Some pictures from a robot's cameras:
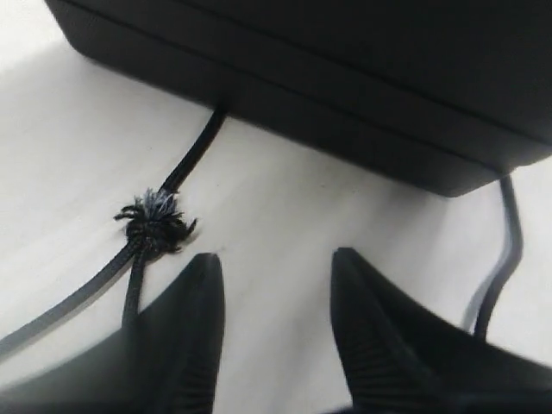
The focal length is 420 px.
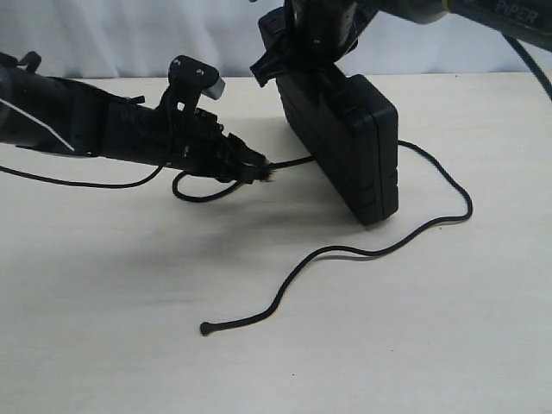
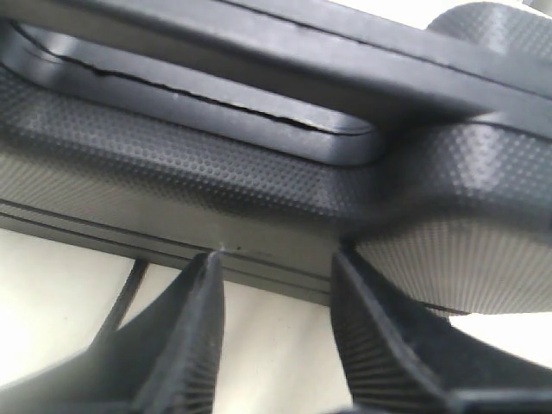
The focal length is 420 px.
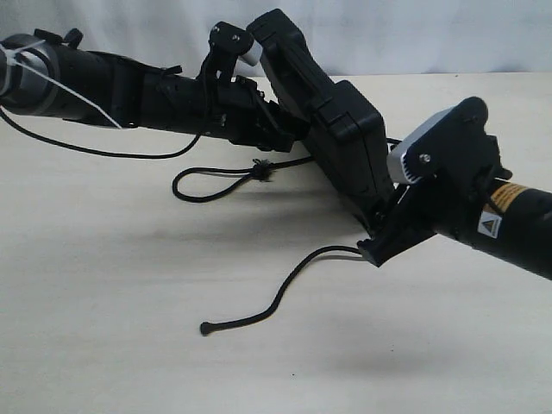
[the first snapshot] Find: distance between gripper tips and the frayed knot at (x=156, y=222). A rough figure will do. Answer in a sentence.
Measured at the fingertips, my distance to the frayed knot at (x=156, y=222) is 13 cm.
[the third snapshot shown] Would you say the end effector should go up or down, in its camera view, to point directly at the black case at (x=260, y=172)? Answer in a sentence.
To point right at the black case at (x=260, y=172), the image-frame shift for the gripper is up.
